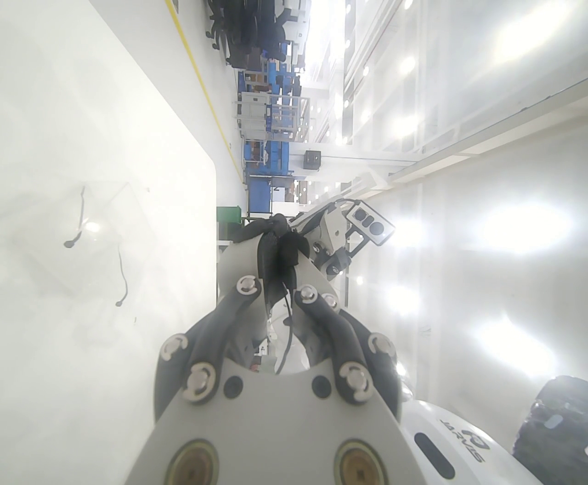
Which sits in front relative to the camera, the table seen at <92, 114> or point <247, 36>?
table seen at <92, 114>
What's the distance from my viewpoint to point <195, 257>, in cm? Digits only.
57.5
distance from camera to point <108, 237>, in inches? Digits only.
10.2
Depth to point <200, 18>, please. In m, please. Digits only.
2.372
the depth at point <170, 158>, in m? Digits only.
0.422
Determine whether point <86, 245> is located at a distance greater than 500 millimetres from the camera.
no
